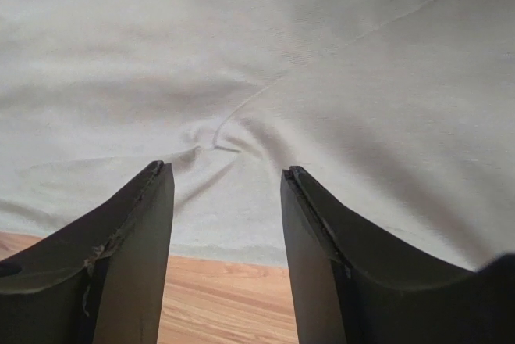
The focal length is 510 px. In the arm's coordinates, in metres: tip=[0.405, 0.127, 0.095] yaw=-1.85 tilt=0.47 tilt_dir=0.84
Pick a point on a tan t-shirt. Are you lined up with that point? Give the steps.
Tan t-shirt: pixel (437, 66)
Where the gripper would land: (303, 43)
Error right in the image ~ 0.051 m
Error up in the image ~ 0.003 m
Image right, in the arm's axes = (cos(yaw), sin(yaw)) = (cos(-1.85), sin(-1.85)) = (-0.276, -0.961)
Image up, in the arm's axes = (-sin(yaw), cos(yaw)) = (0.961, -0.276)
Move = error right * image right + error up * image up = 0.051 * (-0.276, -0.961) + 0.003 * (0.961, -0.276) = (-0.011, -0.050) m
New position = tip + move = (0.405, 0.127) + (-0.011, -0.050) = (0.394, 0.077) m
Distance to move = sqrt((-0.011)**2 + (-0.050)**2) = 0.051 m
Lined up (within 0.02 m)? 0.051 >= 0.02, so no
